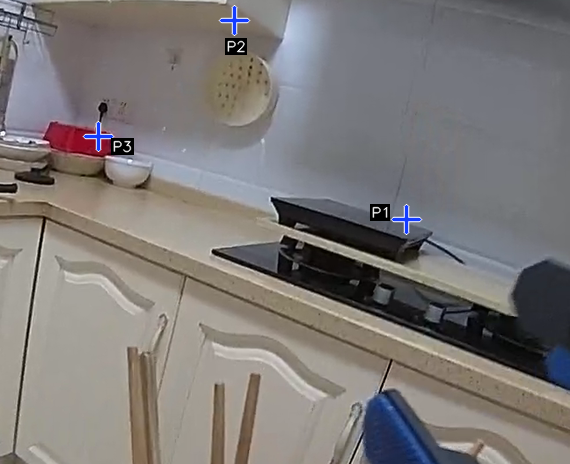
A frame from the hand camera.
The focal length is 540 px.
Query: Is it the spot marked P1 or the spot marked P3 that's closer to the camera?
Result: The spot marked P1
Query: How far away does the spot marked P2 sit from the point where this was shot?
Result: 1.39 meters
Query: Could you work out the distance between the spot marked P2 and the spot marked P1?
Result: 0.69 meters
